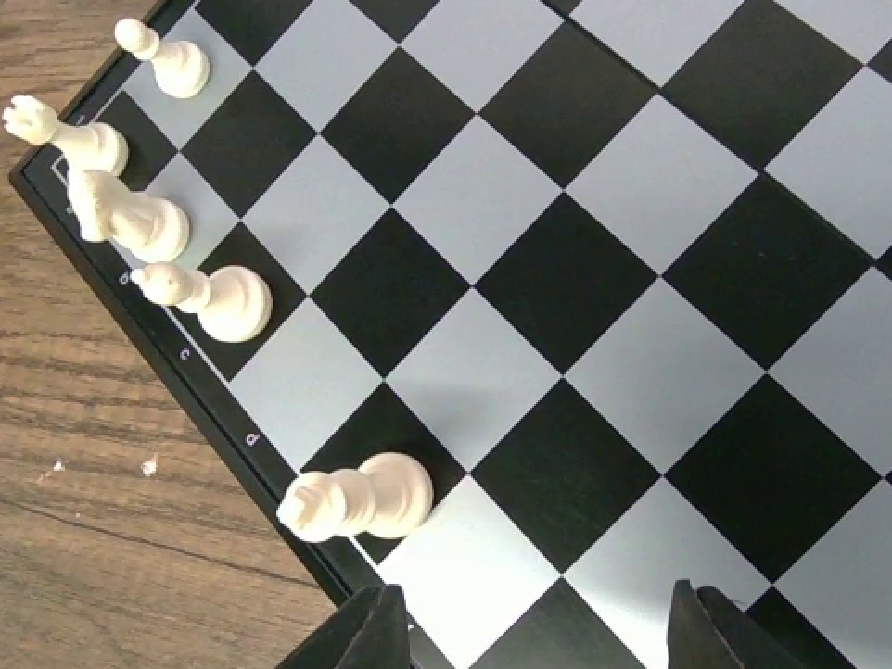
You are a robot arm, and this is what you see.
How much should the end effector move right or left, up or down, and forward or back to get to the board seen at (703, 239)? Measure in cm. Format: JSON Count right and up and forward as positive.
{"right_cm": 3.7, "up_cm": 2.9, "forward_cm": 8.8}

How much should the end effector move right or left, up or down, and forward or back to get to the white pawn seen at (180, 63)? Measure in cm. Format: JSON Positive means right and up and forward.
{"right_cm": -9.9, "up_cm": 6.4, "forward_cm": 14.4}

